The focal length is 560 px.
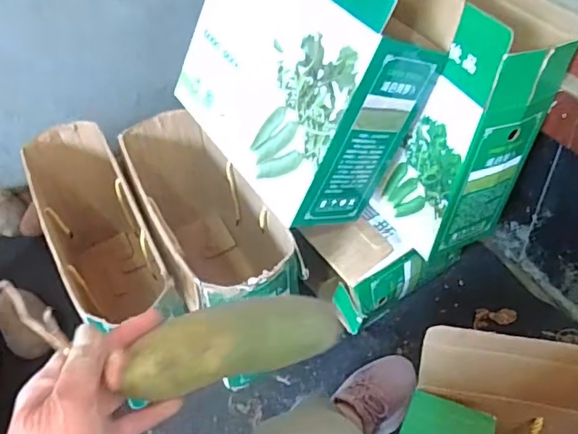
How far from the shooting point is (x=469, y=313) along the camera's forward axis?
949 millimetres

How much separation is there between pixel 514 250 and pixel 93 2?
867mm

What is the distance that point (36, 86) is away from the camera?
1054mm

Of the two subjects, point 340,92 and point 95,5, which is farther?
point 95,5

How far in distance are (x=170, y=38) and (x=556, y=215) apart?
78.7 centimetres

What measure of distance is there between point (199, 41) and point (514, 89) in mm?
455

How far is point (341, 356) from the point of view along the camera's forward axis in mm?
890

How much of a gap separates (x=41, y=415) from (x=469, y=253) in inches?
32.48

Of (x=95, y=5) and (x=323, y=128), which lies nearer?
(x=323, y=128)

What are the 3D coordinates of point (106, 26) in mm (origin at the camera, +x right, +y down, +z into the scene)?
(-339, -355, 1051)

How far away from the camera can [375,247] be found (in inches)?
32.90

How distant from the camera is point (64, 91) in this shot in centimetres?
108.4

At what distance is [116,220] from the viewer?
3.347ft

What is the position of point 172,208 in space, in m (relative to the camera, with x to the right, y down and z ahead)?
(-0.211, -0.015, 1.015)

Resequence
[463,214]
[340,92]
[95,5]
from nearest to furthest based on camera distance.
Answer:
[340,92] → [463,214] → [95,5]

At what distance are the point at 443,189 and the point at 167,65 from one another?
67.2cm

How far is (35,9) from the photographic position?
0.966 meters

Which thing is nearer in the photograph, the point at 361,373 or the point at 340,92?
the point at 340,92

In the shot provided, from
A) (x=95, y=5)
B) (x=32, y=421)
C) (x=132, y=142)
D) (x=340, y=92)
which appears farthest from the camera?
(x=95, y=5)

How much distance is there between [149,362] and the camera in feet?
1.136

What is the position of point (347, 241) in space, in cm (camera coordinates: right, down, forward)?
(9.0, 3.7, 84.7)

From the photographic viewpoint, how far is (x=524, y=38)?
0.679m

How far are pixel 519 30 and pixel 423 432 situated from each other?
50.1 centimetres
